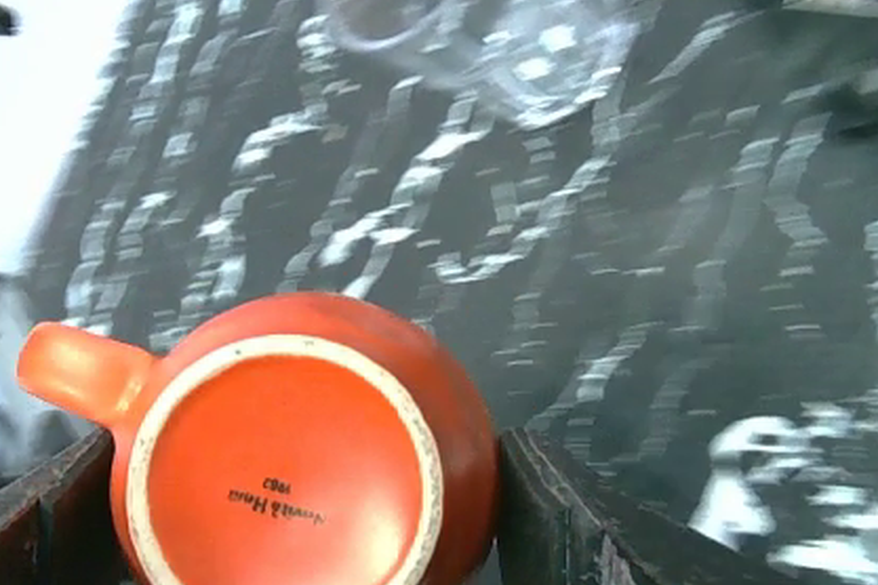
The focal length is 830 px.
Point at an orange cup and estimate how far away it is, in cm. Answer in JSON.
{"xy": [306, 464], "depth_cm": 10.8}
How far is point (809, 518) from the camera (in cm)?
23.3
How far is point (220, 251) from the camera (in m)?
0.476
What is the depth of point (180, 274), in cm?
50.4
